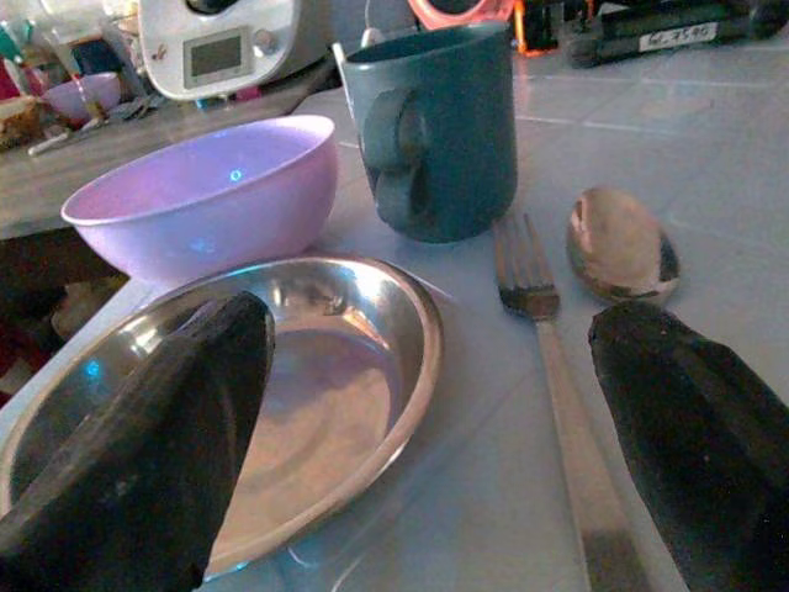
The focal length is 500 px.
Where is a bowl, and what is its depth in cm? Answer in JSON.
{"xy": [228, 197], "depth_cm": 20.6}
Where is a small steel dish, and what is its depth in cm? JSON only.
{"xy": [360, 339], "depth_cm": 19.8}
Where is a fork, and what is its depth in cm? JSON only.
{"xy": [527, 290], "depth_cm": 19.9}
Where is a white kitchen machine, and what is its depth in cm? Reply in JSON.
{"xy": [206, 48], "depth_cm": 76.8}
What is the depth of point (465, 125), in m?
0.211
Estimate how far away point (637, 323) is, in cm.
8.5
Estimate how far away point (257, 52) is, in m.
0.742
